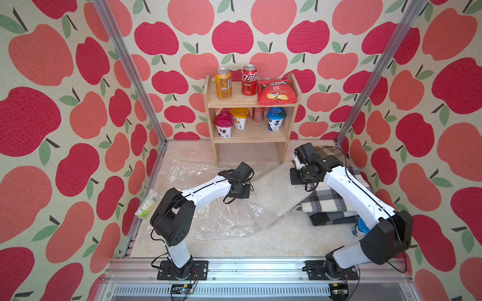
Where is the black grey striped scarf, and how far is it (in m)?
(316, 219), 0.850 m
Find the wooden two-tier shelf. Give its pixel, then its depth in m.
(255, 133), 0.982 m
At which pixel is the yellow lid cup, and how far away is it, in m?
(239, 115), 0.924 m
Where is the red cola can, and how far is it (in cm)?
(249, 73), 73.1 cm
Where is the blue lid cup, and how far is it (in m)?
(276, 116), 0.921 m
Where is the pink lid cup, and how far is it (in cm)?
(223, 122), 87.6 cm
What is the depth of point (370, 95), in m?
0.983
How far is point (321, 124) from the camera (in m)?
1.178
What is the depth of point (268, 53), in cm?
87.1
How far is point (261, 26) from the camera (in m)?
0.792
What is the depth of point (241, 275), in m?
0.749
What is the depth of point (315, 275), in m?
0.740
